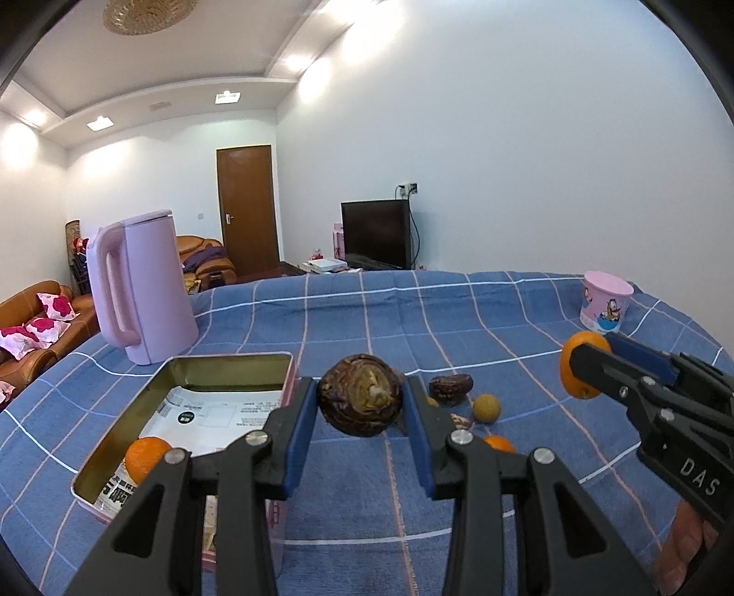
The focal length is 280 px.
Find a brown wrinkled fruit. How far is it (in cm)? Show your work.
Pixel: (360, 397)
Endpoints: (327, 371), (394, 420)
Apparent size = sqrt((394 - 327)^2 + (420 - 371)^2) = 83 px
Physical size ≈ 3.5 cm
Distance from the camera = focal length * physical size / apparent size = 280 * 3.5 / 83 = 11.8 cm
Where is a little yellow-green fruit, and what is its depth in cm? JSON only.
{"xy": [486, 409], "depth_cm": 21.2}
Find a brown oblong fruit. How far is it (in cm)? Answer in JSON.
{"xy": [450, 388], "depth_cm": 23.8}
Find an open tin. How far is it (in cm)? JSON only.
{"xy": [202, 367], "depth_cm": 26.3}
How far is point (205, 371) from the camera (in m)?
0.265
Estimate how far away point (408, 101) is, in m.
1.411
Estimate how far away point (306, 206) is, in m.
3.141
